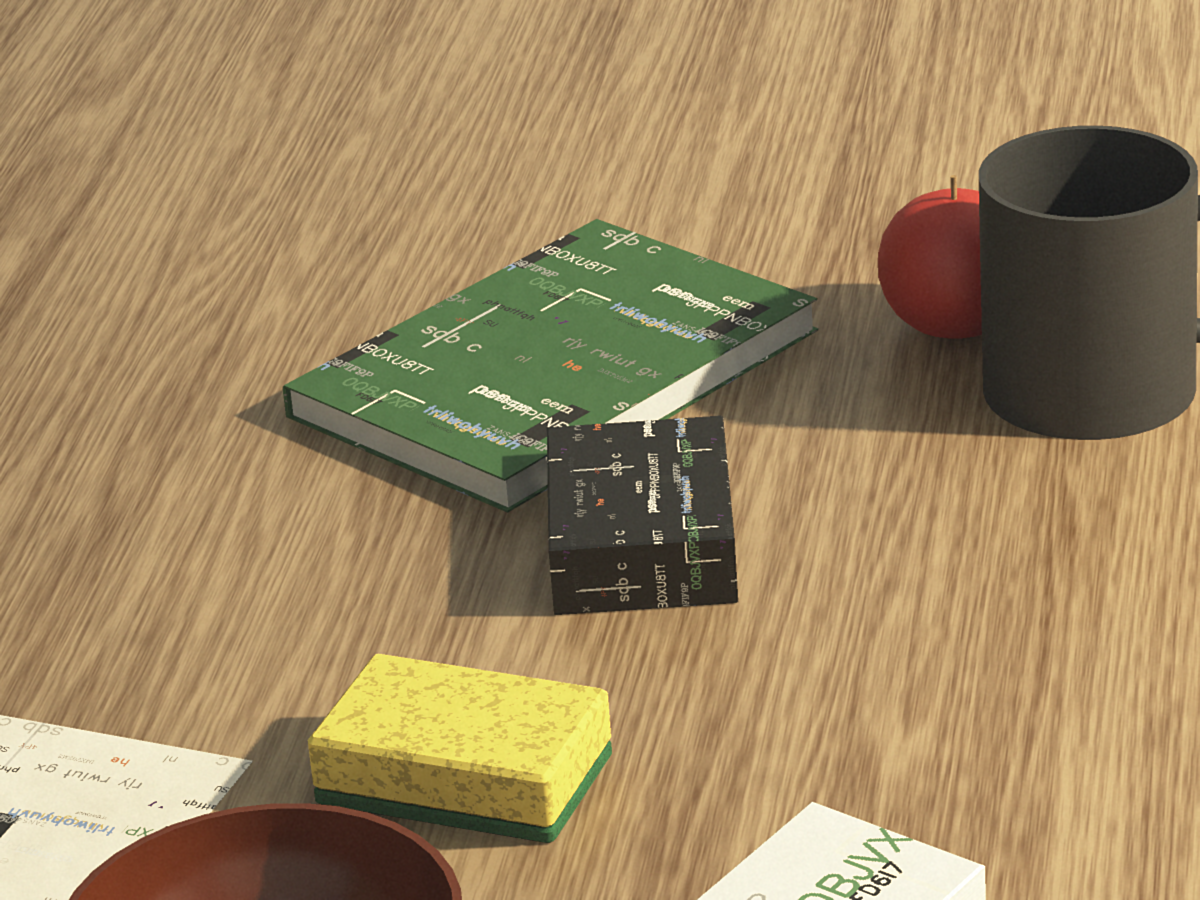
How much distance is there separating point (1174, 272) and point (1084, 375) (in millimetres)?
53

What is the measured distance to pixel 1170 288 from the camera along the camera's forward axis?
1.54 meters

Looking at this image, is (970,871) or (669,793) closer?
(970,871)

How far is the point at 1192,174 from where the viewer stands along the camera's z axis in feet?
5.07

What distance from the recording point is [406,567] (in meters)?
1.51

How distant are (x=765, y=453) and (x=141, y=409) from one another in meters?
0.26

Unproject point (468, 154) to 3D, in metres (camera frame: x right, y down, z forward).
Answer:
(-0.061, -0.136, 1.830)

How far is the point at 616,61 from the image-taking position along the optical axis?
1910 millimetres

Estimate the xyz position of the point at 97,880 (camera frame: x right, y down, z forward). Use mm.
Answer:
(-161, 138, 1270)

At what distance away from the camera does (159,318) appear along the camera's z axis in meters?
1.71

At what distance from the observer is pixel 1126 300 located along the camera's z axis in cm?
153.4

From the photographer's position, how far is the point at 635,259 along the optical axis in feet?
5.55

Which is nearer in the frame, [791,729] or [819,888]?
[819,888]

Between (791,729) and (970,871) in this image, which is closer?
(970,871)

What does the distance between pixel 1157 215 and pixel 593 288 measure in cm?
26.4

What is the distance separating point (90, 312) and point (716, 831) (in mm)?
489

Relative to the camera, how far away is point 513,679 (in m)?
1.39
